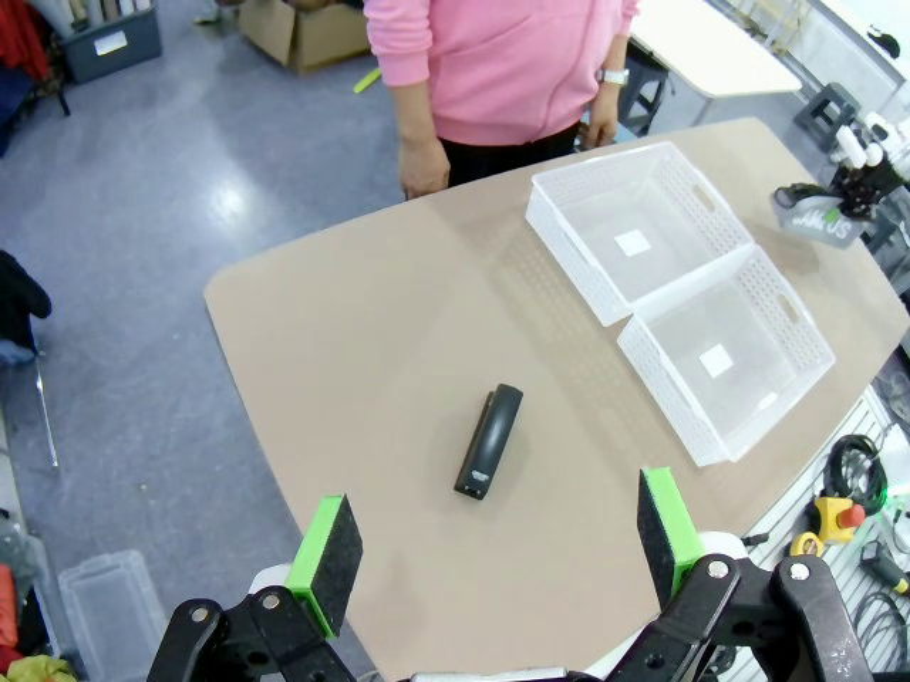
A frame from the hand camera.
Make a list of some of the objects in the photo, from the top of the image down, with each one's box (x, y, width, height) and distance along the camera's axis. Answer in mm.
- cardboard box: [239, 0, 131, 71]; 1902 mm
- white table: [631, 0, 170, 124]; 1122 mm
- gray storage bin: [61, 6, 101, 76]; 1836 mm
- black stool: [619, 43, 49, 93]; 2273 mm
- white wristwatch: [596, 68, 34, 17]; 839 mm
- black stool: [795, 82, 65, 70]; 2797 mm
- white table: [206, 119, 704, 560]; 570 mm
- white plastic basket: [526, 142, 228, 183]; 723 mm
- white plastic basket: [619, 246, 216, 220]; 668 mm
- black stapler: [454, 384, 69, 116]; 520 mm
- red emergency stop button: [836, 504, 30, 25]; 635 mm
- clear plastic bin: [58, 550, 108, 132]; 1068 mm

